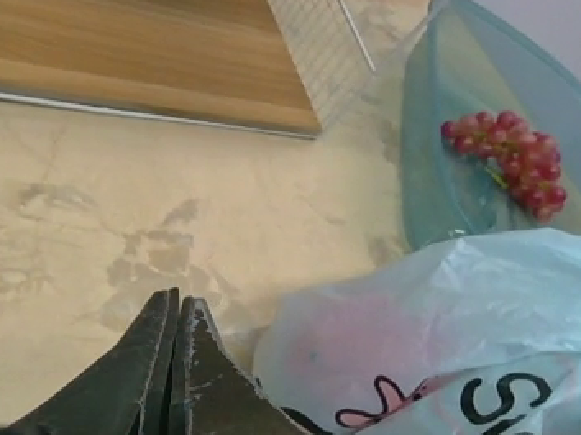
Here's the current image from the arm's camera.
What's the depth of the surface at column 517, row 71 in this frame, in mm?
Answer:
From the lens, the surface at column 517, row 71 is about 723 mm away.
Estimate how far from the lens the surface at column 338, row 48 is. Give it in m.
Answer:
In camera coordinates, the surface at column 338, row 48 has a depth of 0.646 m.
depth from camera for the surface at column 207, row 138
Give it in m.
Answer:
The estimated depth of the surface at column 207, row 138 from the camera is 0.465 m.
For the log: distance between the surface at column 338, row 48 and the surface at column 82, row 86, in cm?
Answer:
The surface at column 82, row 86 lies at a distance from the surface at column 338, row 48 of about 31.3 cm.
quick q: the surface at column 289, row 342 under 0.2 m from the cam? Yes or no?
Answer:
no
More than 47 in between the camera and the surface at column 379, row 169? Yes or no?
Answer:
no
